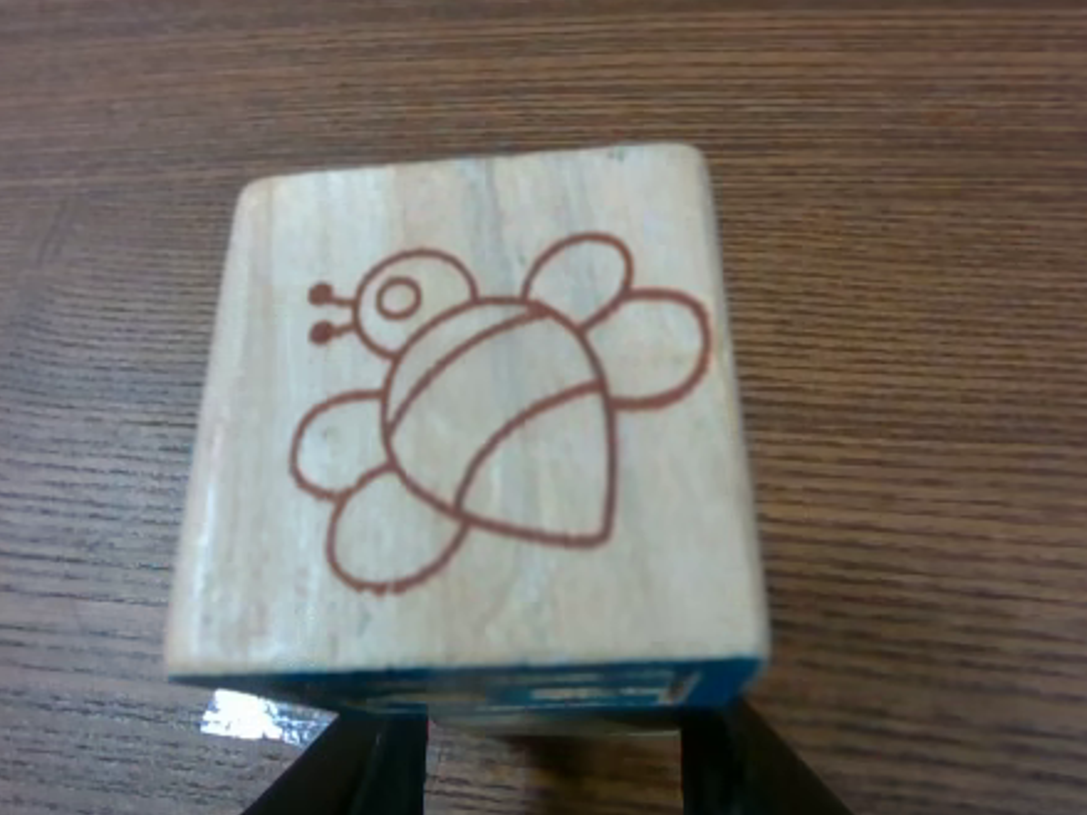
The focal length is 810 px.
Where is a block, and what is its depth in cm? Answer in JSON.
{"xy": [469, 541], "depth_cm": 4.4}
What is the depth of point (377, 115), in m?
0.177
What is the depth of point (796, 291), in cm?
14.6
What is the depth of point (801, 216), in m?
0.153
